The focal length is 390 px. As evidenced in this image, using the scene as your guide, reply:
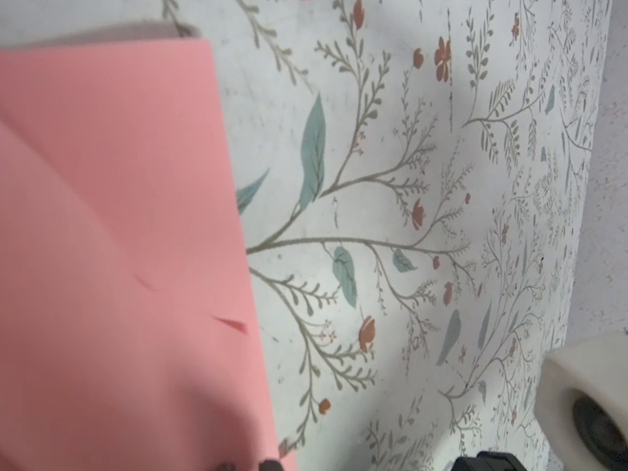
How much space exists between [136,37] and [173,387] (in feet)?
0.208

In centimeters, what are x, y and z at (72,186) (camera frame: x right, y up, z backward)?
(-4.0, 0.8, -6.0)

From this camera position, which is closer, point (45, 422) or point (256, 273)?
point (45, 422)

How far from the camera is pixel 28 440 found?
54mm

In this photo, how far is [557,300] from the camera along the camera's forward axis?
49.4 centimetres

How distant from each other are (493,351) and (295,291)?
22.7cm

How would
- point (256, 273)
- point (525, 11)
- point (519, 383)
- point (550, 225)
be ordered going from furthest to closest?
point (550, 225), point (519, 383), point (525, 11), point (256, 273)

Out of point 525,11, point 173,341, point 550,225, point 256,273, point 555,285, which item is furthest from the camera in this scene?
point 555,285

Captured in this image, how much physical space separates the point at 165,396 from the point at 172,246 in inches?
1.13

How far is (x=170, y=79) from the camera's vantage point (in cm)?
7.3

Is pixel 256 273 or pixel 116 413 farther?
pixel 256 273

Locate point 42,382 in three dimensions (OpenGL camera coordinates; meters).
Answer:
(-0.044, -0.022, -0.055)

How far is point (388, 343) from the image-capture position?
15.8 cm

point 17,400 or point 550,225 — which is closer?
point 17,400

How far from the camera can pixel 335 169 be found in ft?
0.394

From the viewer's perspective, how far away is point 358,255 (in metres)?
0.134

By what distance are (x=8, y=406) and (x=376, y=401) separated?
0.130 metres

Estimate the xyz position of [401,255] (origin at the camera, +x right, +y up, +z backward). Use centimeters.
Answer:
(3.2, -0.8, -16.0)

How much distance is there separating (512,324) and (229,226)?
30.1 cm

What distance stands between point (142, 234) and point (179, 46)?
0.035 meters

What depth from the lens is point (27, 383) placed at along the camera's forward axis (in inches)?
2.11

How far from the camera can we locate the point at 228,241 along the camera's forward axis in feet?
0.283

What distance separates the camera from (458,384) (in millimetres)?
234
